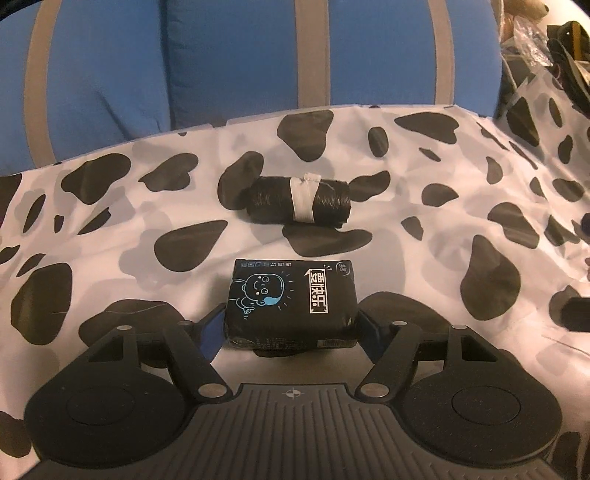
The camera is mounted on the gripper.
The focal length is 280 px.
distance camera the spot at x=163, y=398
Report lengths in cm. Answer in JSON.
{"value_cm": 5.4}
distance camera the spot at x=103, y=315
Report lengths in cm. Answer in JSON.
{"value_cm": 15.2}
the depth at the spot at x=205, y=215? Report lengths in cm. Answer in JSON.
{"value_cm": 23.8}
